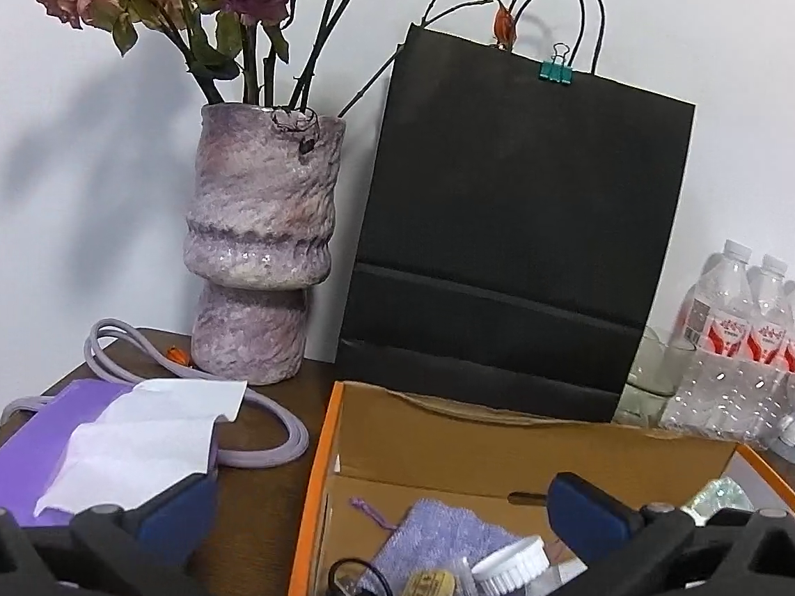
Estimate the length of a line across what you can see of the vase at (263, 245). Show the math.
Real size ≈ 12.5 cm
Endpoints: (187, 238), (329, 252)
Size in the image = √((329 - 187)² + (252 - 238)²) = 143 px
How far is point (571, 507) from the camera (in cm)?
12.1
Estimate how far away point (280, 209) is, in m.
0.394
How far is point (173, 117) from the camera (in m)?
0.489
